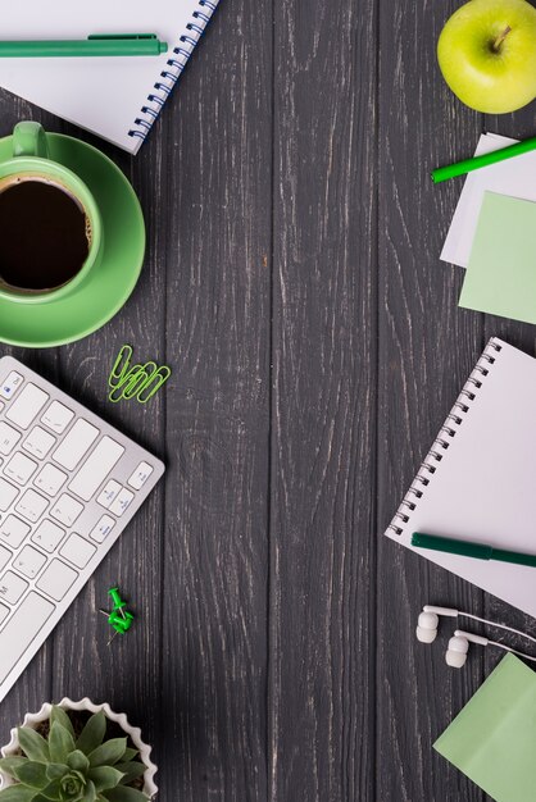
Operator: Depth estimate for the notebook spiral binding at <444, 436>, please.
Robot: roughly 83.8 centimeters
Operator: Estimate how far from the lens the keyboard key at <96, 468> is.
Robot: roughly 83.2 centimeters
Operator: Is pixel <44, 452> out past 110 centimeters from the camera?
Robot: no
Operator: Compute the depth of pixel <484, 215> in camera coordinates.
Robot: roughly 83.8 centimeters
